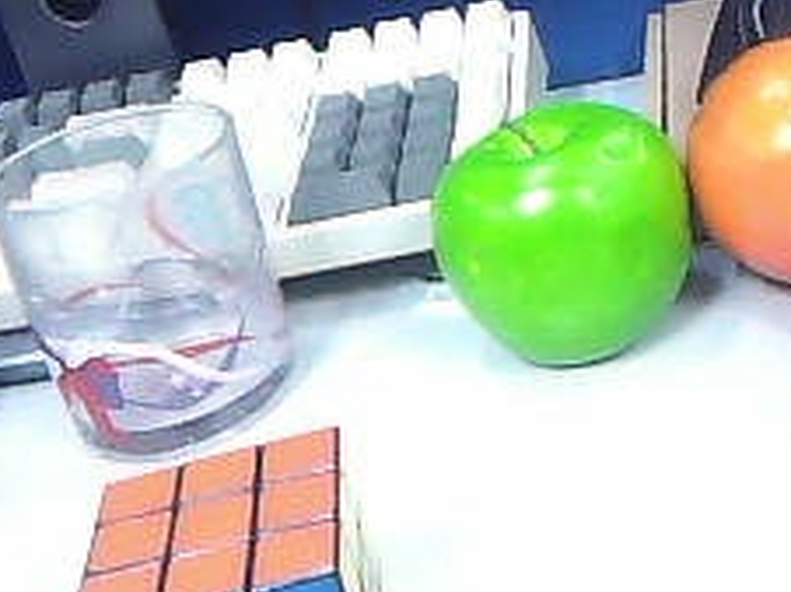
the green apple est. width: 80 millimetres
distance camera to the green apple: 464 millimetres
